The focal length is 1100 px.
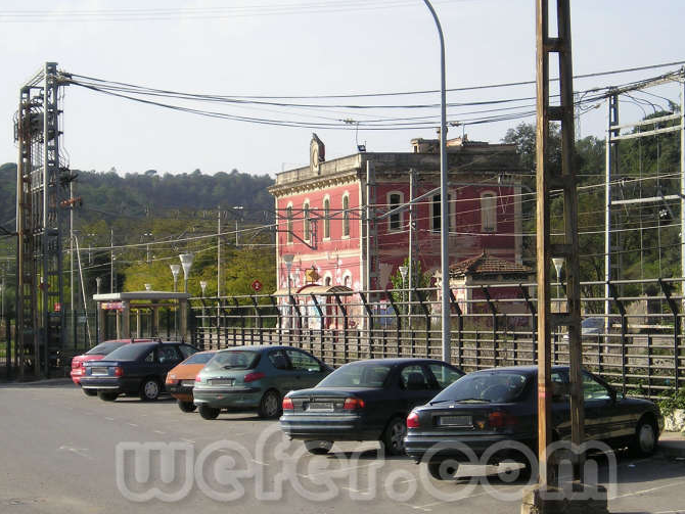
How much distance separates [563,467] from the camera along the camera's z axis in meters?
14.3

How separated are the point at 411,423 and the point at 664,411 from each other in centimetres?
647

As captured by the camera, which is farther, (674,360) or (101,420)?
(101,420)

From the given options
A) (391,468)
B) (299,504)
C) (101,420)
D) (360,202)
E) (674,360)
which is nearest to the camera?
(299,504)

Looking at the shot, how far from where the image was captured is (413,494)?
1313cm

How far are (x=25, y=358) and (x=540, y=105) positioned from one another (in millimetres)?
33177

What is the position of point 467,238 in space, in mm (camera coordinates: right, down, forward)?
(7715, -1134, 67388)

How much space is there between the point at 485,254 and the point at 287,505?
46.2 metres

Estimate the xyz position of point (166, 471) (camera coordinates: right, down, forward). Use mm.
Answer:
(-2422, 2949, 15105)

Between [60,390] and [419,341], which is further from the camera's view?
[60,390]

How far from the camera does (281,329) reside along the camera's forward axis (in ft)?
114

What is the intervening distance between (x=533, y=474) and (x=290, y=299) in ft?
71.0

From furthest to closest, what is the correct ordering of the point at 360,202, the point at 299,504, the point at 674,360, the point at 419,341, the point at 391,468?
the point at 360,202
the point at 419,341
the point at 674,360
the point at 391,468
the point at 299,504

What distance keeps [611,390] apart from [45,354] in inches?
1158

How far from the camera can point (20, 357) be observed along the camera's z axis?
4082 centimetres

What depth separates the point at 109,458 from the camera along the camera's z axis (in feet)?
55.1

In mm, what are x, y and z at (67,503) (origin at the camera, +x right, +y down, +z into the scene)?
(-3185, 2860, 12780)

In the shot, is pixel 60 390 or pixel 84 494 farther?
pixel 60 390

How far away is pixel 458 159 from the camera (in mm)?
67626

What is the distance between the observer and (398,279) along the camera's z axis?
194 ft

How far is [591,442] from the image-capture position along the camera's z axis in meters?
14.5

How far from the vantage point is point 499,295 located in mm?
55240

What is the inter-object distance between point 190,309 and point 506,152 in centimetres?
3243
